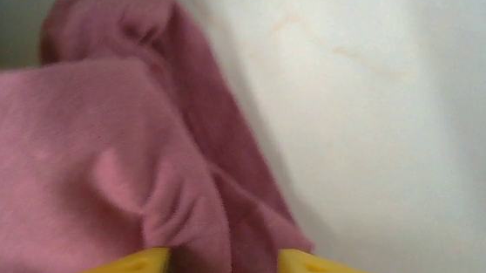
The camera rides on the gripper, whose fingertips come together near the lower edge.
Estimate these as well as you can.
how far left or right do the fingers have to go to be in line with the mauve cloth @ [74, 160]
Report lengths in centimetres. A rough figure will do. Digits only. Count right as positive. -3
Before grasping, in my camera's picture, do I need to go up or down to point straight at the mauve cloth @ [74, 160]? up
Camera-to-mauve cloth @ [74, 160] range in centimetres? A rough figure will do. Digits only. 8
